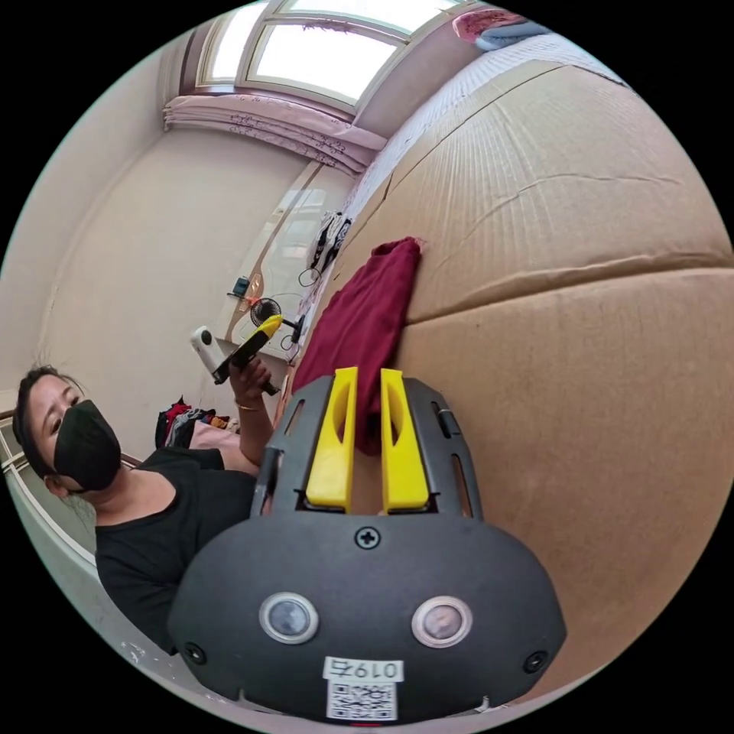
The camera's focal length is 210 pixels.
Estimate how far from the lens the surface at (252, 269) is. Use feet. Number only. 6.5
please estimate depth for the surface at (218, 282)
Use feet. Number only. 6.3
From the viewpoint of this shot, is the surface at (448, 262) under 0.5 ft away? Reply YES or NO. NO.
Estimate the true distance between the surface at (383, 334) and the surface at (193, 314). Use feet. Number only. 8.2
How far does the camera sit from the surface at (277, 375)? Use feet. Number only. 7.1
